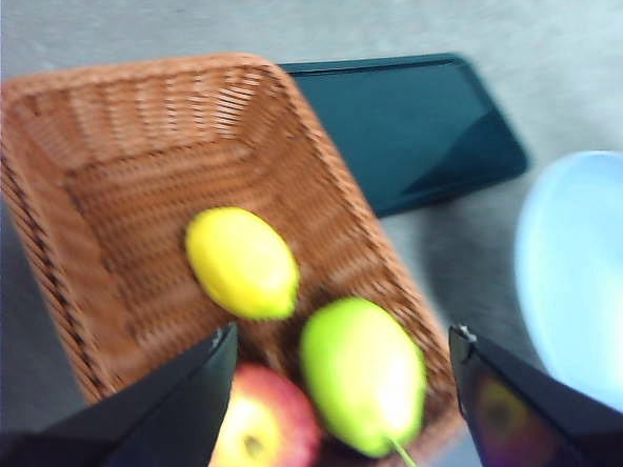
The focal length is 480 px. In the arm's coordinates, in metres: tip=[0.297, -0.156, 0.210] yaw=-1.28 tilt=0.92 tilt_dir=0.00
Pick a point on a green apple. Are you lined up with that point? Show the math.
Green apple: at (363, 373)
Going straight down, the gripper lands at: (234, 432)
Gap right in the picture ≈ 0.056 m
Gap up in the picture ≈ 0.024 m
Picture right, in the arm's axes = (cos(yaw), sin(yaw)) = (cos(-1.28), sin(-1.28)) = (0.287, -0.958)
Picture up, in the arm's axes = (-sin(yaw), cos(yaw)) = (0.958, 0.287)
Move = gap right × picture right + gap up × picture up = 0.056 × (0.287, -0.958) + 0.024 × (0.958, 0.287) = (0.039, -0.047) m
Target = tip + move = (0.297, -0.156) + (0.039, -0.047) = (0.336, -0.203) m
Distance to move = √(0.039² + (-0.047)²) = 0.061 m
Lined up (within 0.02 m)? 0.061 ≥ 0.02, so no
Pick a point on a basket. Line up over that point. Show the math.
Basket: at (63, 147)
Going straight down, the gripper lands at: (234, 432)
Gap right in the picture ≈ -0.129 m
Gap up in the picture ≈ 0.164 m
Picture right, in the arm's axes = (cos(yaw), sin(yaw)) = (cos(-1.28), sin(-1.28)) = (0.287, -0.958)
Picture up, in the arm's axes = (-sin(yaw), cos(yaw)) = (0.958, 0.287)
Move = gap right × picture right + gap up × picture up = -0.129 × (0.287, -0.958) + 0.164 × (0.958, 0.287) = (0.120, 0.171) m
Target = tip + move = (0.297, -0.156) + (0.120, 0.171) = (0.417, 0.015) m
Distance to move = √(0.120² + 0.171²) = 0.209 m
Lined up to begin with (within 0.02 m)? 0.209 ≥ 0.02, so no
